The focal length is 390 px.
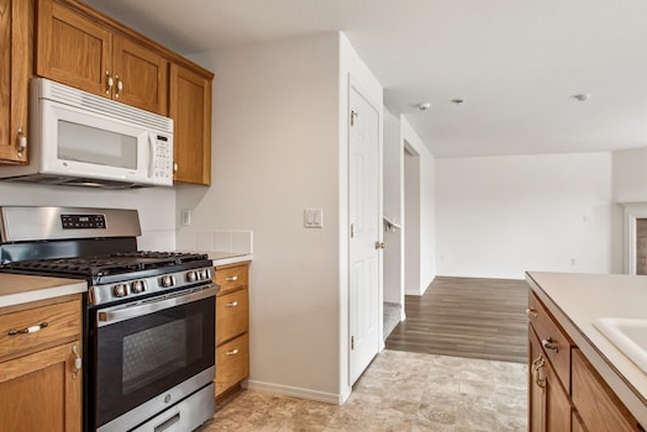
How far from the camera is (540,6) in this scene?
2.13 meters

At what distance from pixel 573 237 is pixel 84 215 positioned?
7439 millimetres

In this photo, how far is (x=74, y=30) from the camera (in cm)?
190

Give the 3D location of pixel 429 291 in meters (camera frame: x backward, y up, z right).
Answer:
(-5.90, -1.17, 1.63)

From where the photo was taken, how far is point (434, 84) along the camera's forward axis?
3.41m

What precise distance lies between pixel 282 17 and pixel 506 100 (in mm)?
2576

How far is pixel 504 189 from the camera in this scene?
285 inches

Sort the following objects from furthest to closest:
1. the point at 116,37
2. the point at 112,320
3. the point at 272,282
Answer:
the point at 272,282, the point at 116,37, the point at 112,320

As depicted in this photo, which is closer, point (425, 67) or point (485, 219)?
point (425, 67)

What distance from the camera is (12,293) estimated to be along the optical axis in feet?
4.30

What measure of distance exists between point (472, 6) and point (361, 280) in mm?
1798

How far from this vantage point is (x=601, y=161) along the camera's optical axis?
670 cm

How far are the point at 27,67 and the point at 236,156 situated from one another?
1.16 meters

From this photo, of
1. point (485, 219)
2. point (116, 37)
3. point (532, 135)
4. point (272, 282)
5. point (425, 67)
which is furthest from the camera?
point (485, 219)

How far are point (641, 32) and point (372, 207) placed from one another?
204cm

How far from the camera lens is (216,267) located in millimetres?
2274

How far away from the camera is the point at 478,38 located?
2.53 meters

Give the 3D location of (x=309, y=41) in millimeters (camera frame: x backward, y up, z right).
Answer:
(-2473, 1076, -82)

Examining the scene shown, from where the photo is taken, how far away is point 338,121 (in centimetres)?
238

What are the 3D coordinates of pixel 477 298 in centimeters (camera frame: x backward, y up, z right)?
(-541, -117, 219)

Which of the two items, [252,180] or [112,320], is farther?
[252,180]

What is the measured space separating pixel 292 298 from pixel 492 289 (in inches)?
182

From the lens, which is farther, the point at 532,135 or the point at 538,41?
the point at 532,135
